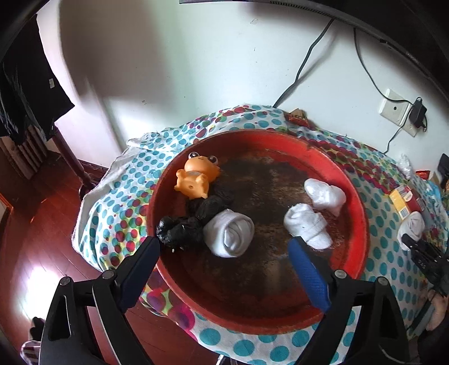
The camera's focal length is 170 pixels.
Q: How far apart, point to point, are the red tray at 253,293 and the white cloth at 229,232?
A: 84 millimetres.
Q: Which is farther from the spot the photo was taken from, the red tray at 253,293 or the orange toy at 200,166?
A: The orange toy.
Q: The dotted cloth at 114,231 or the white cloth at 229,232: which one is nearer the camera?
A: The white cloth.
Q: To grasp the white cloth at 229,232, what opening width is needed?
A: 56 millimetres.
